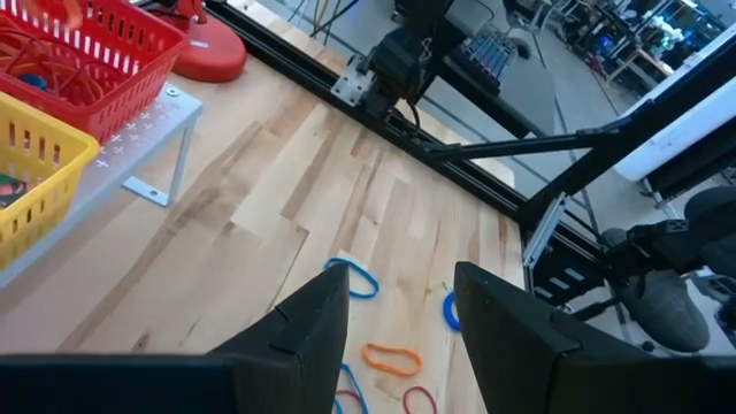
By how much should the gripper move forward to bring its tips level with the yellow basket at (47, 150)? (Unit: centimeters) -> 8.6 centimeters
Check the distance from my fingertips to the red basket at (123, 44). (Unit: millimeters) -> 286 millimeters
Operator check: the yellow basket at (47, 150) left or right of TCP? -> left
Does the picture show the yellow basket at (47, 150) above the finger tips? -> yes
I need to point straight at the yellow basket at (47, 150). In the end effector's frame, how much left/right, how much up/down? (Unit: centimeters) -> left: 17.2 centimeters, up: 2.1 centimeters
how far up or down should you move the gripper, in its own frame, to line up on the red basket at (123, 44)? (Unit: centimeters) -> up: 7.8 centimeters
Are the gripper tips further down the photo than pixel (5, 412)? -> no
